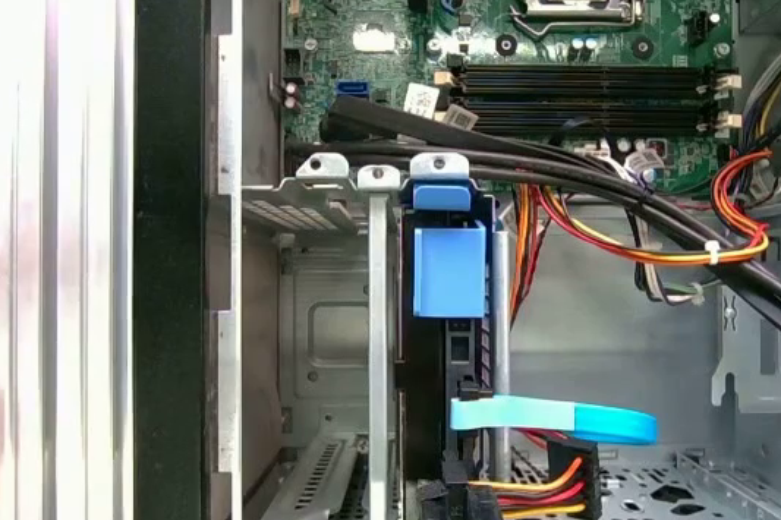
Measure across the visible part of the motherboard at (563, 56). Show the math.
Physical size ≈ 24.3 cm
Edge pixels: (284, 56), (733, 56)
Size in pixels = 733 − 284 = 449 px
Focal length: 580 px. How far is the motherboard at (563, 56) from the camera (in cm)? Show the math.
Distance from the camera = focal length × physical size / size in pixels = 580 × 24.3 / 449 = 31.4 cm
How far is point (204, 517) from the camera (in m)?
0.15
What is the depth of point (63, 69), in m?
0.33
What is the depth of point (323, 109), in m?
0.31
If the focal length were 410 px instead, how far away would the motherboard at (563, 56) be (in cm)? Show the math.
Distance from the camera = focal length × physical size / size in pixels = 410 × 24.3 / 449 = 22.2 cm
